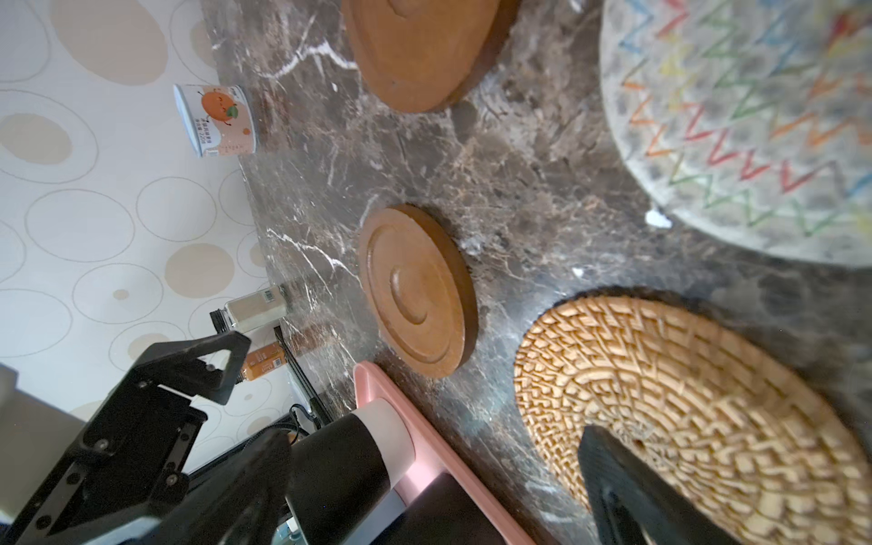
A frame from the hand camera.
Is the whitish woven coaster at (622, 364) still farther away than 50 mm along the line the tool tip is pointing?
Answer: No.
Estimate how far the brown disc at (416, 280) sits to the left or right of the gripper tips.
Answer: 10 mm left or so.
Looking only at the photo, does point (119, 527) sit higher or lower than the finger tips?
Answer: Point (119, 527) is lower in the photo.
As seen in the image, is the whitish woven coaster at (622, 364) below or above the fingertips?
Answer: The whitish woven coaster at (622, 364) appears above the fingertips in the image.
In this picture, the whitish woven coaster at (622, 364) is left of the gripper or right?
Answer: Looks like right.
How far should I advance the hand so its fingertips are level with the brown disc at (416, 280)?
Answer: Around 106 mm forward.
